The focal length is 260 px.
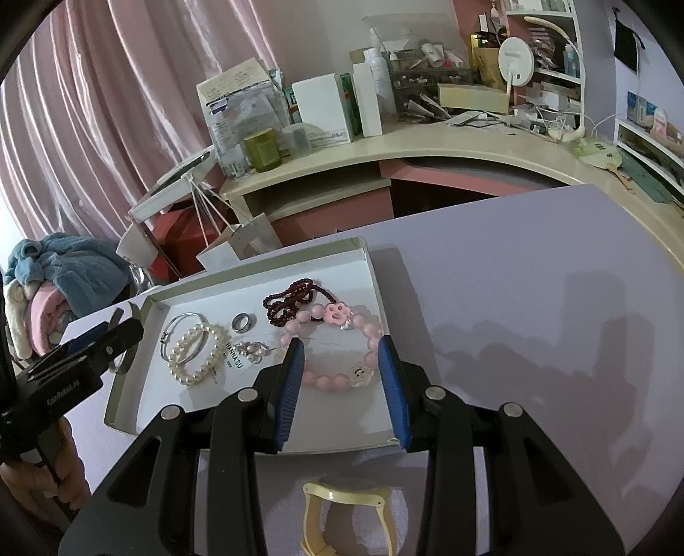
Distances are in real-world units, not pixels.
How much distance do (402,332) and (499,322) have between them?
0.08 metres

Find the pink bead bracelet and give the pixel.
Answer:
[334,346]

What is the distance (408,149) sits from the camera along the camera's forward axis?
50.9cm

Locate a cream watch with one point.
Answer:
(346, 514)

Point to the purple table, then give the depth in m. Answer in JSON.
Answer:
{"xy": [534, 320], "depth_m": 0.174}

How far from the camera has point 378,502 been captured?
9.8 cm

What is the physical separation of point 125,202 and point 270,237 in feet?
2.42

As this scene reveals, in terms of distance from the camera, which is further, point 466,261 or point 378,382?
point 466,261

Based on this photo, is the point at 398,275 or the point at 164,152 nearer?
the point at 398,275

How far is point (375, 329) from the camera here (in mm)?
201

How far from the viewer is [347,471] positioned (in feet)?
0.46

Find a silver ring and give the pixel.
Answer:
(243,320)

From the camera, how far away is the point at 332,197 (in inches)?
24.45

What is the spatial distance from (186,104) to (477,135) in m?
0.91

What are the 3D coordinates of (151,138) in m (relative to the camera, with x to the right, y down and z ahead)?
(-0.706, -0.519, 0.683)

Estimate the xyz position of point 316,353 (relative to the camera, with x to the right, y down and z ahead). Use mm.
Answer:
(-20, 60, 207)

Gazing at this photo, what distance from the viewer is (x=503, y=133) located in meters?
0.49

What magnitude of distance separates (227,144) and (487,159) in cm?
57.2

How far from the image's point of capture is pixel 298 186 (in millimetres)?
655

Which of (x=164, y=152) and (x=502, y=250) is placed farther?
(x=164, y=152)

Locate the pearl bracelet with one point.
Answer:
(193, 355)

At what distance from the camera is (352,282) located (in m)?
0.25
